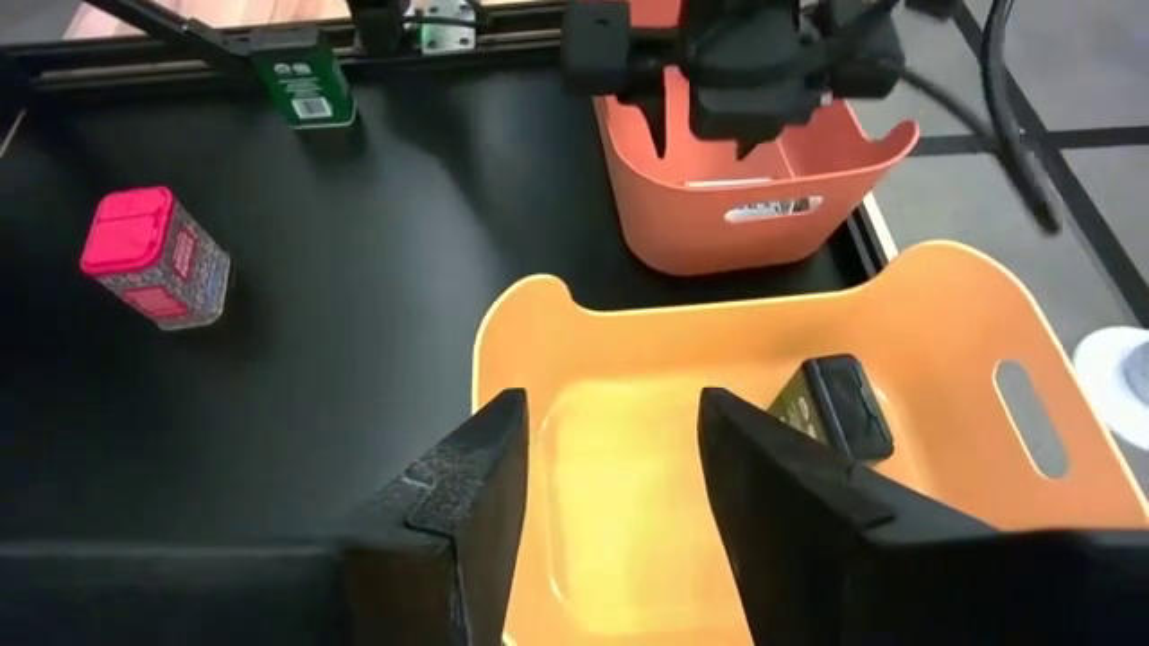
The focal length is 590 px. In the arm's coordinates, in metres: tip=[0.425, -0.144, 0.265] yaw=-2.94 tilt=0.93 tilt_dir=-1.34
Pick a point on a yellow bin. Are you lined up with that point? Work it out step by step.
Yellow bin: at (623, 582)
Going straight down, the gripper lands at: (607, 600)
Error right in the image ≈ 0.010 m
Error up in the image ≈ 0.010 m
Image right, in the arm's axes = (cos(yaw), sin(yaw)) = (cos(-2.94), sin(-2.94)) = (-0.980, -0.200)
Image up, in the arm's axes = (-sin(yaw), cos(yaw)) = (0.200, -0.980)
Move = error right × image right + error up × image up = 0.010 × (-0.980, -0.200) + 0.010 × (0.200, -0.980) = (-0.008, -0.012) m
Goal = tip + move = (0.425, -0.144) + (-0.008, -0.012) = (0.417, -0.156) m
Length of the move = √((-0.008)² + (-0.012)²) = 0.014 m
Lined up (within 0.02 m)? 0.014 < 0.02, so yes
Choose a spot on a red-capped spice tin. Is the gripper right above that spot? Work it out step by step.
Red-capped spice tin: at (153, 257)
Going straight down, the gripper lands at: (607, 600)
Error right in the image ≈ -0.283 m
Error up in the image ≈ 0.187 m
Image right, in the arm's axes = (cos(yaw), sin(yaw)) = (cos(-2.94), sin(-2.94)) = (-0.980, -0.200)
Image up, in the arm's axes = (-sin(yaw), cos(yaw)) = (0.200, -0.980)
Move = error right × image right + error up × image up = -0.283 × (-0.980, -0.200) + 0.187 × (0.200, -0.980) = (0.315, -0.127) m
Goal = tip + move = (0.425, -0.144) + (0.315, -0.127) = (0.740, -0.271) m
Length of the move = √(0.315² + (-0.127)²) = 0.340 m
Lined up (within 0.02 m)? 0.340 ≥ 0.02, so no
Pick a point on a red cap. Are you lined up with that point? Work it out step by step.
Red cap: at (133, 212)
Going straight down, the gripper lands at: (607, 600)
Error right in the image ≈ -0.306 m
Error up in the image ≈ 0.220 m
Image right, in the arm's axes = (cos(yaw), sin(yaw)) = (cos(-2.94), sin(-2.94)) = (-0.980, -0.200)
Image up, in the arm's axes = (-sin(yaw), cos(yaw)) = (0.200, -0.980)
Move = error right × image right + error up × image up = -0.306 × (-0.980, -0.200) + 0.220 × (0.200, -0.980) = (0.344, -0.154) m
Goal = tip + move = (0.425, -0.144) + (0.344, -0.154) = (0.769, -0.298) m
Length of the move = √(0.344² + (-0.154)²) = 0.377 m
Lined up (within 0.02 m)? 0.377 ≥ 0.02, so no
